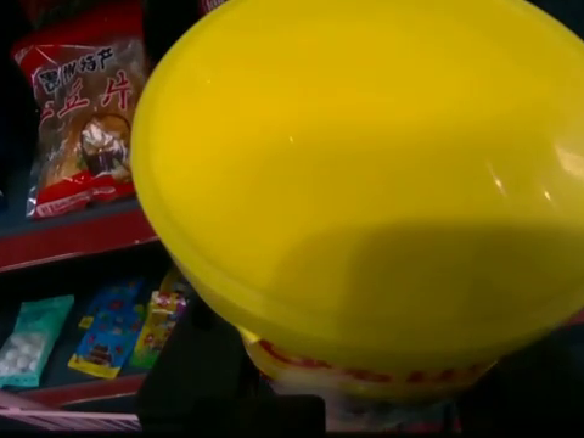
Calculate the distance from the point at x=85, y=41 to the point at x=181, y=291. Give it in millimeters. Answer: 524 millimeters
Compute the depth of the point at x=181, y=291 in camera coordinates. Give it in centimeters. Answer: 88.2 centimeters
